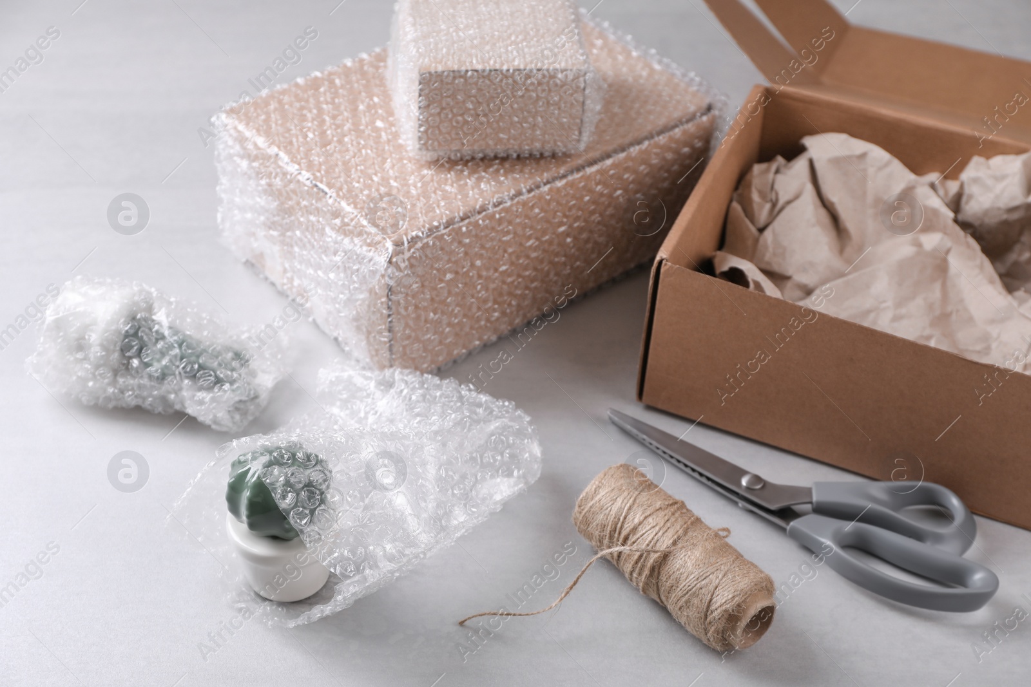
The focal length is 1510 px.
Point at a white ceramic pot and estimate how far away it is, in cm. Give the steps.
Position in the image: (276, 564)
Opposite edges: (226, 530), (317, 590)
Size in the image = sqrt((317 - 226)**2 + (590 - 530)**2) = 109 px
Actual size ~ 5.0 cm
Depth = focal length * actual size / size in the image = 1510 * 5.0 / 109 = 69.3 cm
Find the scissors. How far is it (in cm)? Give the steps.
Position in the image: (853, 523)
Opposite edges: (608, 415), (998, 585)
Size in the image = sqrt((998 - 608)**2 + (585 - 415)**2) = 425 px
Actual size ~ 20.5 cm
Depth = focal length * actual size / size in the image = 1510 * 20.5 / 425 = 72.8 cm
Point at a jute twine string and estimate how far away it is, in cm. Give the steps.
Position in the image: (669, 559)
Opposite edges: (577, 501), (768, 624)
Size in the image = sqrt((768 - 577)**2 + (624 - 501)**2) = 227 px
Actual size ~ 10.5 cm
Depth = focal length * actual size / size in the image = 1510 * 10.5 / 227 = 69.8 cm
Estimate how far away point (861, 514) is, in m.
0.72
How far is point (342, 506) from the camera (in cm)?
69.0
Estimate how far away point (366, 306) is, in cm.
77.4
